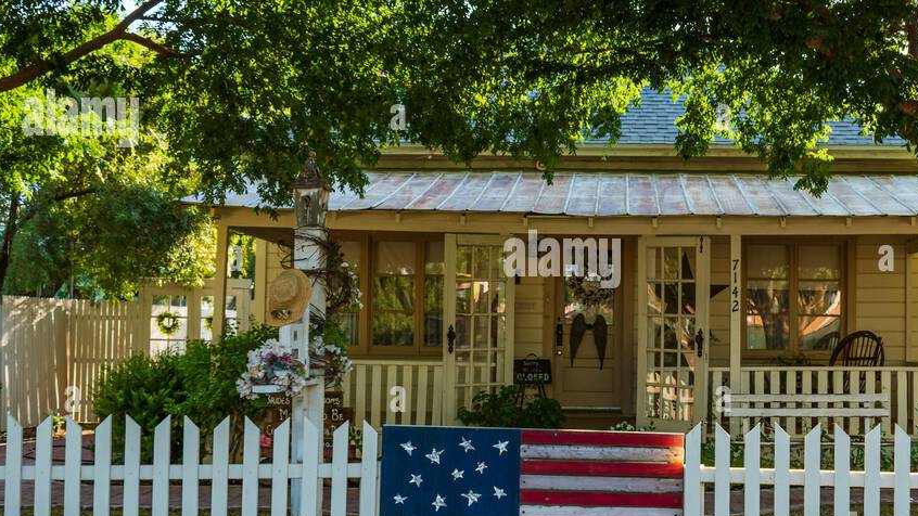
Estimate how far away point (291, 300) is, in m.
6.953
